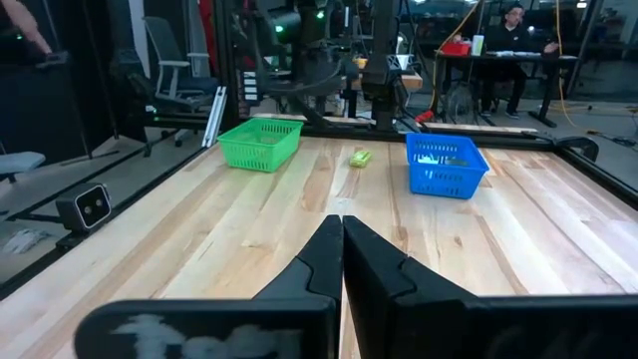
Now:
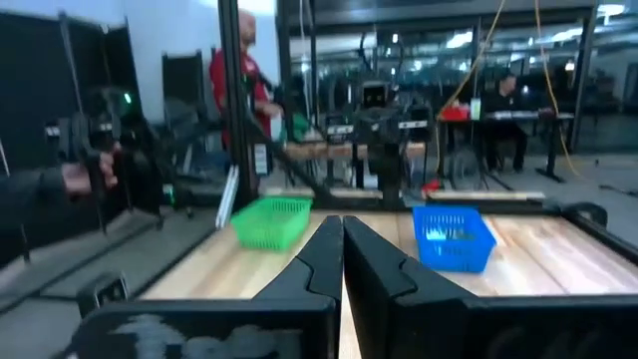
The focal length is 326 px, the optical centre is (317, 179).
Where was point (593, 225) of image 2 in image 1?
[584, 159]
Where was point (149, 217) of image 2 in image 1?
[135, 144]
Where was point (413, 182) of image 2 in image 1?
[407, 112]
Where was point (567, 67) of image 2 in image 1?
[579, 4]
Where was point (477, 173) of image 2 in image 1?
[470, 112]
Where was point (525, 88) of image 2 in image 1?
[531, 26]
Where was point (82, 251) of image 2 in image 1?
[68, 176]
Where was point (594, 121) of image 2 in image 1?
[595, 66]
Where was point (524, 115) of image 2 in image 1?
[527, 54]
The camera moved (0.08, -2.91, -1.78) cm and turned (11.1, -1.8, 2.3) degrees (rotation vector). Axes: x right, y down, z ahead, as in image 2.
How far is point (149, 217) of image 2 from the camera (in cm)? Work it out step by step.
Same point in image 1: (135, 144)
Lens distortion: small
With the camera's turn undone = (135, 144) rotated by (-11.1, 1.8, -2.3) degrees = (148, 214)
Parallax in y = 214 - 217 = -3 px, too small to triangulate
Estimated depth ~ 293.0 cm
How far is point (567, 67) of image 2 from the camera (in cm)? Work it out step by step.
Same point in image 1: (579, 4)
Lens distortion: small
With the camera's turn undone = (579, 4) rotated by (-11.1, 1.8, -2.3) degrees = (568, 66)
Parallax in x = 568 - 567 = 1 px, too small to triangulate
Estimated depth ~ 354.6 cm
